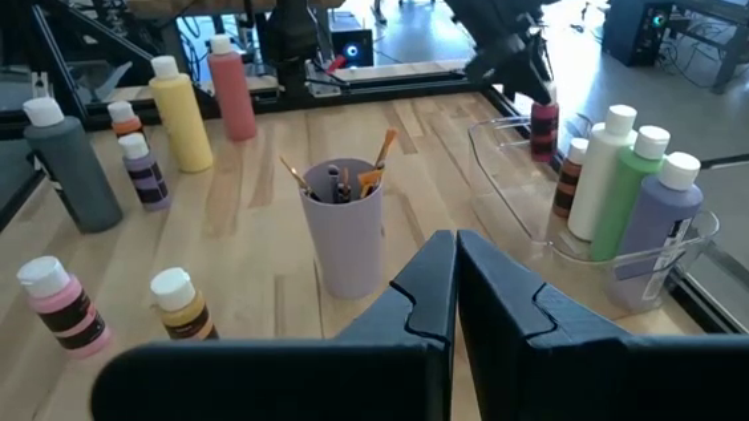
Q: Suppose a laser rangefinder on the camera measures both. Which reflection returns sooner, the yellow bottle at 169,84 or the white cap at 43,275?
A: The white cap.
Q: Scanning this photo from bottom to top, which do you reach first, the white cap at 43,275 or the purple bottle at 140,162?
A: The white cap.
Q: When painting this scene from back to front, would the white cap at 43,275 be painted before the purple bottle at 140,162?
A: No.
